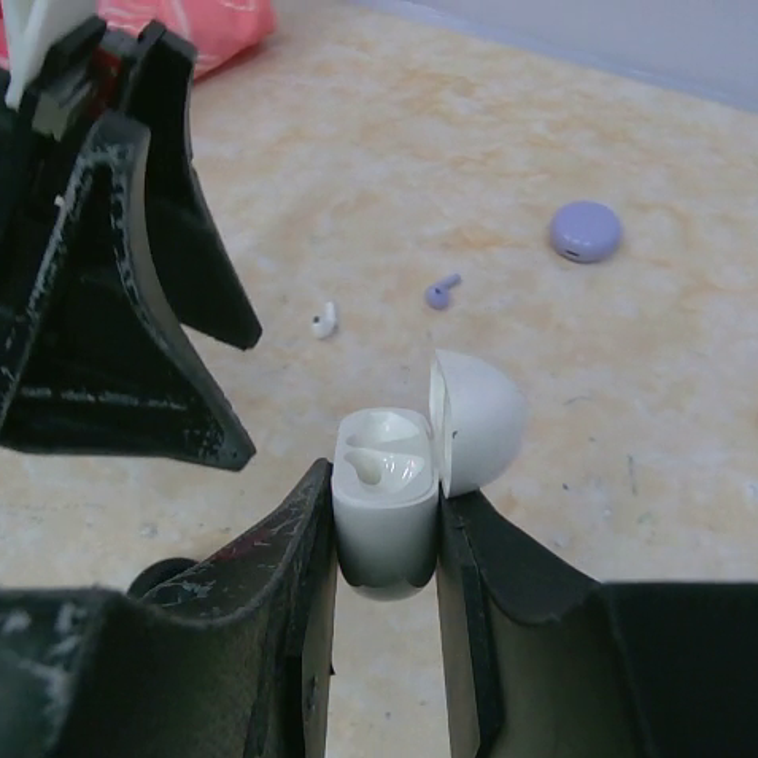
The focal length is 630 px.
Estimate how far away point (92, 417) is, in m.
0.193
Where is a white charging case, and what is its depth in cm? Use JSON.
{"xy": [394, 461], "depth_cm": 12.1}
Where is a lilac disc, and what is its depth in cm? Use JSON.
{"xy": [585, 226], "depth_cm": 43.3}
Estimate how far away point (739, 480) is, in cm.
34.6
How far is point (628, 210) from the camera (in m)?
0.467
